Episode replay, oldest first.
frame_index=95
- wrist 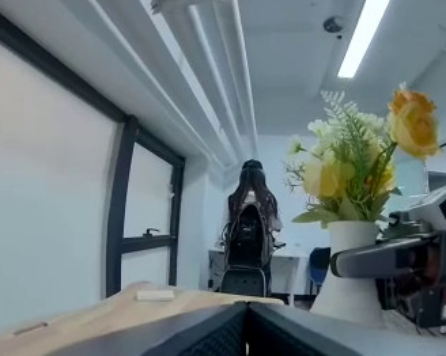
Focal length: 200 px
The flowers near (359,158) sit 177 millimeters from the camera.
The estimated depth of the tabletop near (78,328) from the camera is 470 millimeters.
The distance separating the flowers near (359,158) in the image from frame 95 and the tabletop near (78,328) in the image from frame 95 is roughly 812 millimeters.
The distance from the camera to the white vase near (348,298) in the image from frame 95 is 156 millimeters.
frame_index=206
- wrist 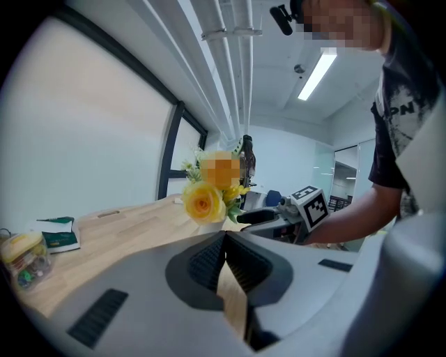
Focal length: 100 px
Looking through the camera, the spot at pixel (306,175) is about 2438 millimeters away.
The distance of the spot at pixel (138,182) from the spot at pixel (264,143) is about 2788 millimeters.
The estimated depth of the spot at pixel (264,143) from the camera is 2637 millimeters.
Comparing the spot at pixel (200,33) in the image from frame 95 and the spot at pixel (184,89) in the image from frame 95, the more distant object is the spot at pixel (184,89) in the image from frame 95.
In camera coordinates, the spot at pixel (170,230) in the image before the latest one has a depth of 2014 millimeters.
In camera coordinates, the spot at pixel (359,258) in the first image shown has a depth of 150 millimeters.
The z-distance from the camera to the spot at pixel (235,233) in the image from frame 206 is 100 millimeters.
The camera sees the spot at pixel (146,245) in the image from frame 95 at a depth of 1569 millimeters.
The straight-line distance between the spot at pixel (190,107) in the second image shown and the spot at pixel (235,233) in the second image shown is 1514 millimeters.
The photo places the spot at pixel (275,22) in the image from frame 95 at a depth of 2011 millimeters.
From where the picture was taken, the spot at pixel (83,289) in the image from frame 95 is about 999 millimeters away.
